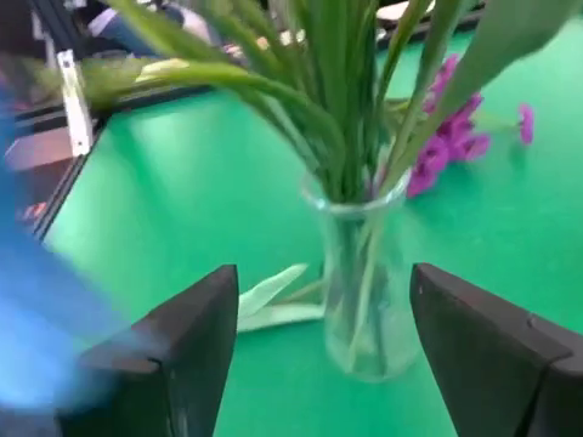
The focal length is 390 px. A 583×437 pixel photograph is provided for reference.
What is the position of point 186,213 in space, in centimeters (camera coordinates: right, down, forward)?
(-10.7, -0.6, 39.8)

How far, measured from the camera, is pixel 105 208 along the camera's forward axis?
1.425 feet

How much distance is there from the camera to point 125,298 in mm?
331

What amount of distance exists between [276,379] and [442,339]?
189 mm

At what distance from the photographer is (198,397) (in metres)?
0.070

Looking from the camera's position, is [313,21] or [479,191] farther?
[479,191]

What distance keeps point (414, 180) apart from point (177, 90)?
419 mm

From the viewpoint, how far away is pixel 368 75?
138mm

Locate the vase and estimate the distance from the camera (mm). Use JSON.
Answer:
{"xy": [354, 291], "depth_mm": 192}

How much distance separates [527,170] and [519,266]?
0.111 metres

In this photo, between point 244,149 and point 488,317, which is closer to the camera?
point 488,317

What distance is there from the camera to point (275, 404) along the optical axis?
244mm

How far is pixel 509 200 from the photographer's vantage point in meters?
0.325

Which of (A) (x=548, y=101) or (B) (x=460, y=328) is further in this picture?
(A) (x=548, y=101)

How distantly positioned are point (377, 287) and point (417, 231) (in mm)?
146

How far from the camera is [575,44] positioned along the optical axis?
48.1 centimetres

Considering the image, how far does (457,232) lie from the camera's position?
12.30 inches

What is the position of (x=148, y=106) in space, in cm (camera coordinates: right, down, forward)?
(-22.3, -17.6, 60.7)
